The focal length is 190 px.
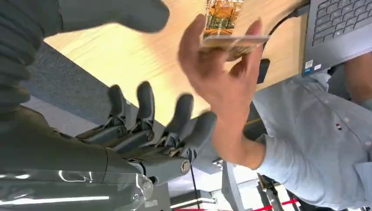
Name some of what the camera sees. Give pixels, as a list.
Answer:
- laptop (337,31)
- card (223,19)

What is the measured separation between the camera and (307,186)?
1.386 ft

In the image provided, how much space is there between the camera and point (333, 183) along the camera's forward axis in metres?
0.426

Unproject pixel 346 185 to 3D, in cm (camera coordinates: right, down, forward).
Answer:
(35.7, 17.6, 41.9)

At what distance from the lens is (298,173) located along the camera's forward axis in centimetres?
41.6

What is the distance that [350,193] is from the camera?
414 mm

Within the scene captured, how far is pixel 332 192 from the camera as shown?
16.59 inches

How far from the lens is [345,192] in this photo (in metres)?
0.416

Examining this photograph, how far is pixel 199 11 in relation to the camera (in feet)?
1.022

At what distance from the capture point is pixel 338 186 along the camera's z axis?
42.1 cm
